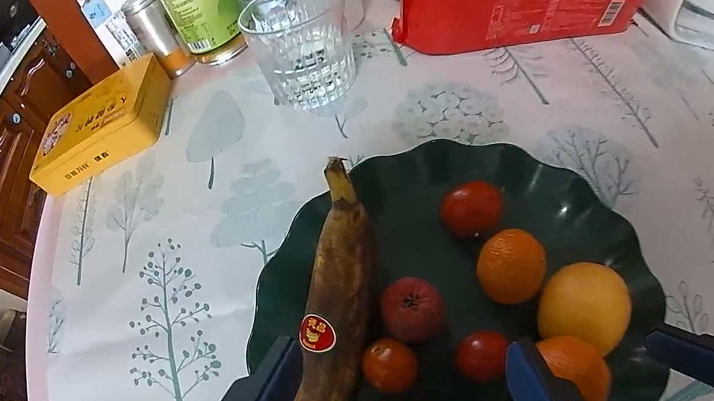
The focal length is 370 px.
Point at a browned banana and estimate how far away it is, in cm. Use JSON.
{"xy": [337, 318], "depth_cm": 17.6}
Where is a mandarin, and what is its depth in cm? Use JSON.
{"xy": [512, 266], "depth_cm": 17.6}
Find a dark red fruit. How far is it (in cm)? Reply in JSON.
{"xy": [411, 309], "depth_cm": 17.9}
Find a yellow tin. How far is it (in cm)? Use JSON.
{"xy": [105, 128], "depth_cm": 24.0}
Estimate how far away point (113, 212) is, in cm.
25.8
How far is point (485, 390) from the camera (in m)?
0.19
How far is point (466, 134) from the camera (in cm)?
25.6
